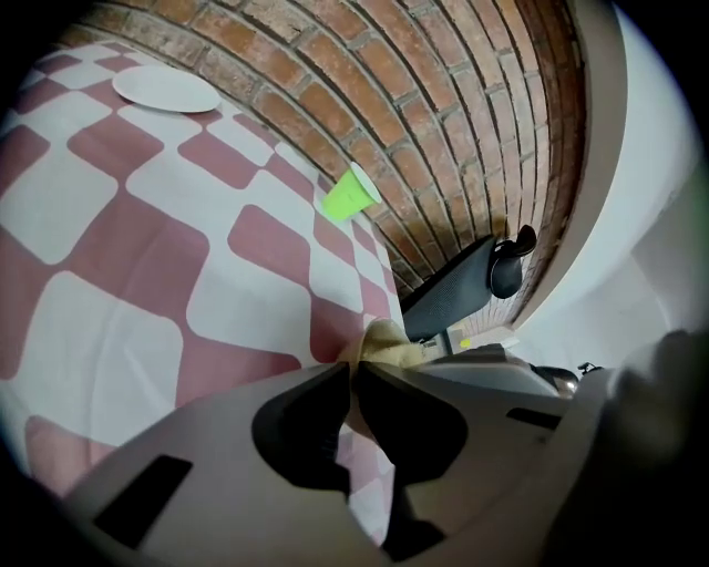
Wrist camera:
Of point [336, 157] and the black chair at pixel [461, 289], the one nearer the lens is point [336, 157].
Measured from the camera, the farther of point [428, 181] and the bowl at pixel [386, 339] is point [428, 181].
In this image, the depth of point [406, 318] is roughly 19.0 inches.
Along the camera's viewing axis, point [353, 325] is 8.1 inches out.
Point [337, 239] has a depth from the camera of 10.1 inches.
